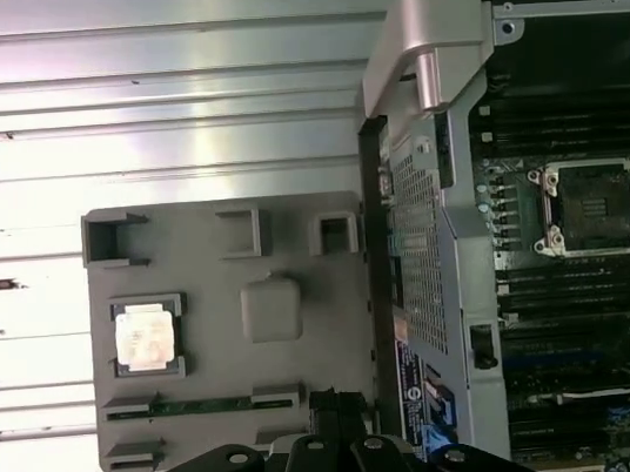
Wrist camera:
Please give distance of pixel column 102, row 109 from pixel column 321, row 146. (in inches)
I get 7.1 inches.
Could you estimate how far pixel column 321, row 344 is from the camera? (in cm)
Approximately 36.7 centimeters.
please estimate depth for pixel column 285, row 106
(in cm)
The depth is 37.8 centimeters.
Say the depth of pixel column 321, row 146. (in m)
Pixel column 321, row 146 sits about 0.378 meters away.
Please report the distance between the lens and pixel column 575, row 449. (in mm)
I'd estimate 357 millimeters.
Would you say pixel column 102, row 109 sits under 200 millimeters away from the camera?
No.
